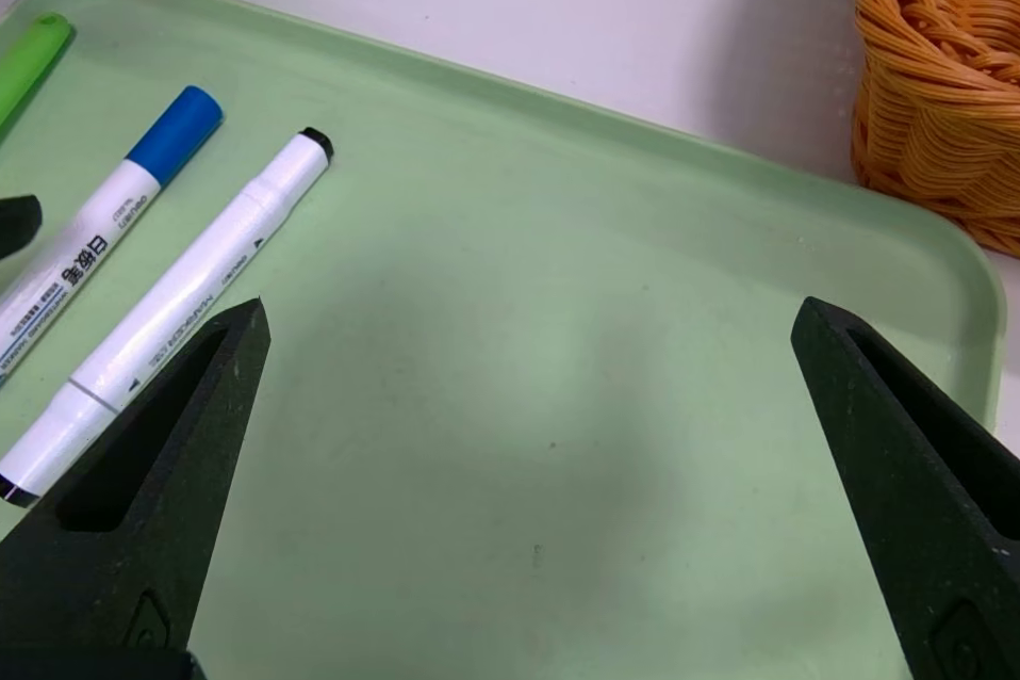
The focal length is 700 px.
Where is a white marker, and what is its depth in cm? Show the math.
Position in the image: (115, 371)
Endpoints: (2, 497), (328, 140)
Size in the image = √((328 − 2)² + (497 − 140)²) = 483 px
Actual size ≈ 15.1 cm
Depth = focal length × actual size ÷ size in the image = 700 × 15.1 ÷ 483 = 21.9 cm
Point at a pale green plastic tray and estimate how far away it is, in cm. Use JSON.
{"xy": [541, 529], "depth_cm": 20.6}
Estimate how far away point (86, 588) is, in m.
0.070
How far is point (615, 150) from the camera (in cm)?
25.8
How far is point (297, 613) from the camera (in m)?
0.197
